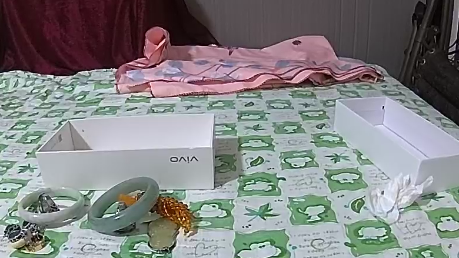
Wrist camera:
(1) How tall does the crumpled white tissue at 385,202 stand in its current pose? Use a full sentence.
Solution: In this pose, the height of the crumpled white tissue at 385,202 is 1.9 centimetres.
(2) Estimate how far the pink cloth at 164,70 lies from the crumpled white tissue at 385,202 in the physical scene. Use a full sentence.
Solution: The 3D distance between the crumpled white tissue at 385,202 and the pink cloth at 164,70 comes to 52.1 centimetres.
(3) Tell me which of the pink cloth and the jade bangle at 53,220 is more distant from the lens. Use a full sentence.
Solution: Given the pink cloth and the jade bangle at 53,220, the farther one from the lens is the pink cloth.
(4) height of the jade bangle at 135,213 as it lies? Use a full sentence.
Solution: The jade bangle at 135,213 stands 2.6 centimetres high.
